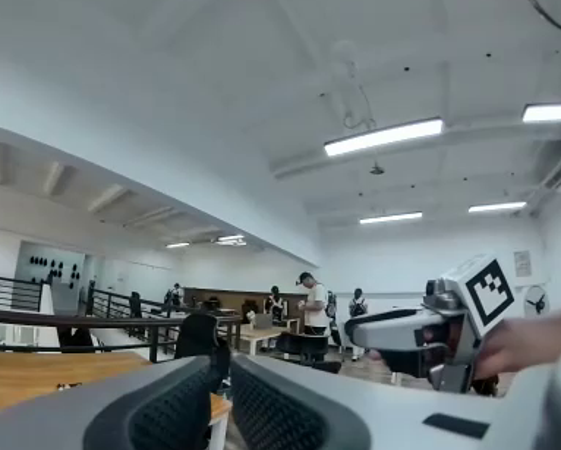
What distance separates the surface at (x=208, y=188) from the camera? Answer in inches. That's 101 inches.
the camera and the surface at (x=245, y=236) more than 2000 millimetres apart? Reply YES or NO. YES
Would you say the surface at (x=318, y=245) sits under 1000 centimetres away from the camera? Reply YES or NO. YES
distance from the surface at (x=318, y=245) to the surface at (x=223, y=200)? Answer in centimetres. Best guess: 413 centimetres.
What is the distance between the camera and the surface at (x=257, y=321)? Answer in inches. The camera is 139 inches from the surface at (x=257, y=321).
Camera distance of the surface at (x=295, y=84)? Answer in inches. Estimated at 106 inches.
